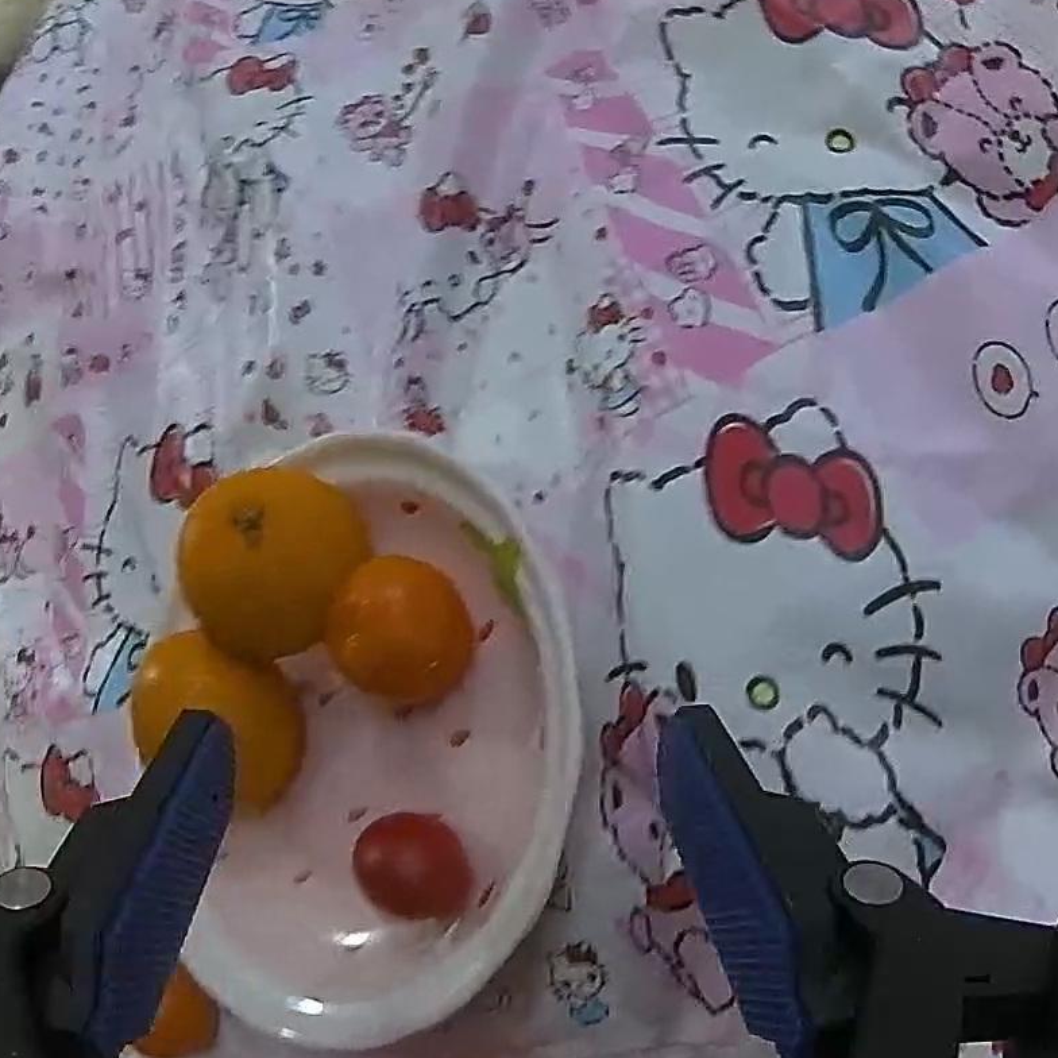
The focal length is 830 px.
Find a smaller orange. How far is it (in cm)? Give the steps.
Location: (400, 640)
Endpoints: (334, 601), (471, 658)
Size in the image = √((471 - 334)² + (658 - 601)²) = 148 px
Physical size ≈ 4.3 cm
Depth = focal length · physical size / size in the image = 830 · 4.3 / 148 = 24.1 cm
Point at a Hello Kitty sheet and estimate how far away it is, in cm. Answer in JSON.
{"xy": [918, 122], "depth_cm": 18.1}
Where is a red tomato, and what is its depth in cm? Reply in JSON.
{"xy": [408, 860], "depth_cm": 21.1}
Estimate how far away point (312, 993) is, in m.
0.229
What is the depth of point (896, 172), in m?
0.185
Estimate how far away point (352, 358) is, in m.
0.301
